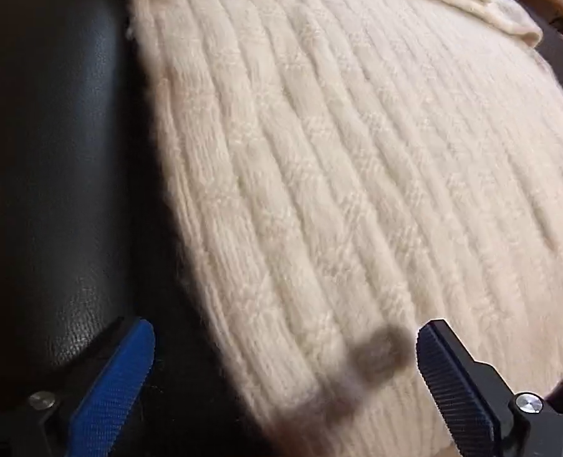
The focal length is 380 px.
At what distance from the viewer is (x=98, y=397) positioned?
2.95 inches

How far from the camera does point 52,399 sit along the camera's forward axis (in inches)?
2.71

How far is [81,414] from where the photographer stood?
0.07 metres

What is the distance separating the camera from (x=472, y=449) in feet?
0.24

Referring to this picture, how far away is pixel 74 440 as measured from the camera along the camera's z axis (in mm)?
60

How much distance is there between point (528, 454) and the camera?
0.06 metres

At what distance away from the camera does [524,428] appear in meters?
0.07

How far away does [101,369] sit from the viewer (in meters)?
0.08

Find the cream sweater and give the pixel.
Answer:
[348, 126]
